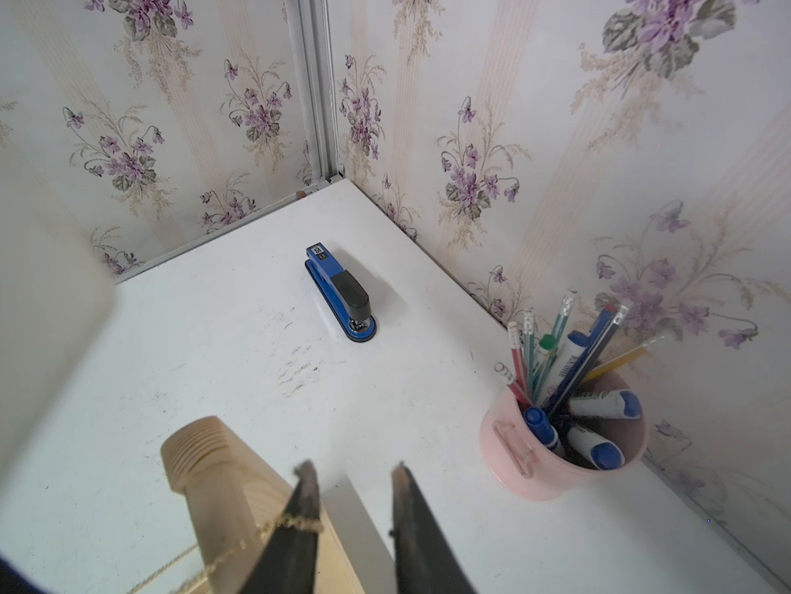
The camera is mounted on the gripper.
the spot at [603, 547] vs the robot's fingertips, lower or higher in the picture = lower
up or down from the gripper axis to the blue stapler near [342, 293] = down
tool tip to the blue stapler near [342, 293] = 31.9 cm
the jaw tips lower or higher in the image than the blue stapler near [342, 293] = lower
